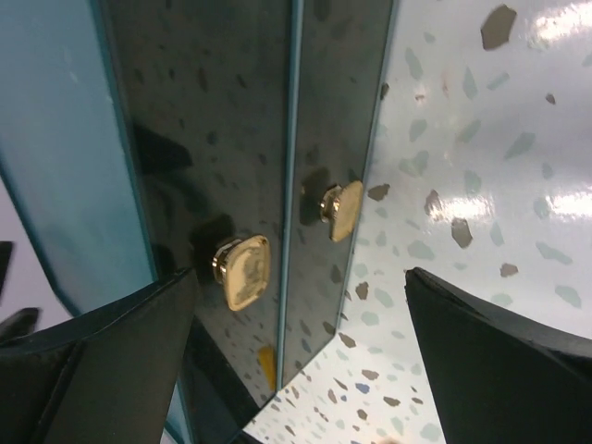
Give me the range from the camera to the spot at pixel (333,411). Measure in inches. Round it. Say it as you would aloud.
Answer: seventeen inches
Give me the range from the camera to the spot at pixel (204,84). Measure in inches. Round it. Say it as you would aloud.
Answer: five inches
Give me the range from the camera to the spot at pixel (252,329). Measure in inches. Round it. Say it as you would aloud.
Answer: nine inches
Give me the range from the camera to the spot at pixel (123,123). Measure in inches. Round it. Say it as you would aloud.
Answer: four inches
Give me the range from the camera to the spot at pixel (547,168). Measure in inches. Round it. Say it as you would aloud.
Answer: seven inches
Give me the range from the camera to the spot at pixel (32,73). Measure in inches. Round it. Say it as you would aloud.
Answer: six inches
